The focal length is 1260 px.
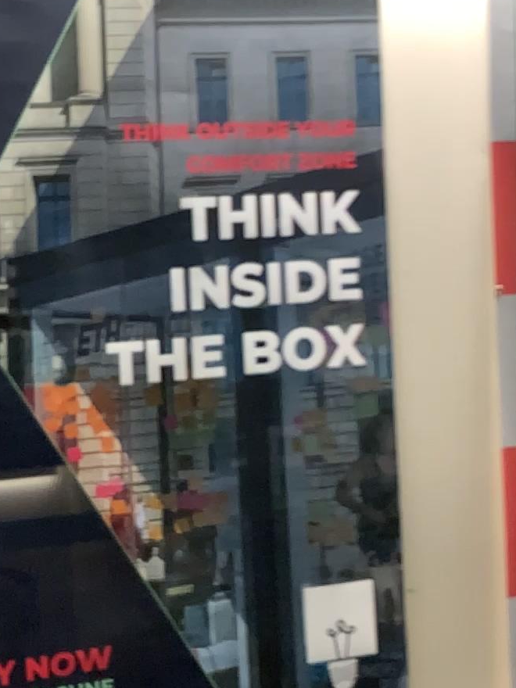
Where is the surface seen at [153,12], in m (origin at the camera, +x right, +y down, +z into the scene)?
(-0.12, -0.38, 1.44)

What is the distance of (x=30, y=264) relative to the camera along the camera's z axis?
4.58 feet

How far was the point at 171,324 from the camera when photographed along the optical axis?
1.47 metres

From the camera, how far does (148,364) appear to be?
1459mm

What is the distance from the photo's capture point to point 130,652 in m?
1.47

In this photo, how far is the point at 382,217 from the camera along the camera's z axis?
1.57 m

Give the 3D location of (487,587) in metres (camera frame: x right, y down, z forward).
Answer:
(0.30, 0.31, 1.65)

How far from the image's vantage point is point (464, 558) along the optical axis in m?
1.64

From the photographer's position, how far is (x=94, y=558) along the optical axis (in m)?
1.45

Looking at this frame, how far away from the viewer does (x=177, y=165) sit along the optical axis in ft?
4.78

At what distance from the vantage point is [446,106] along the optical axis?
62.9 inches
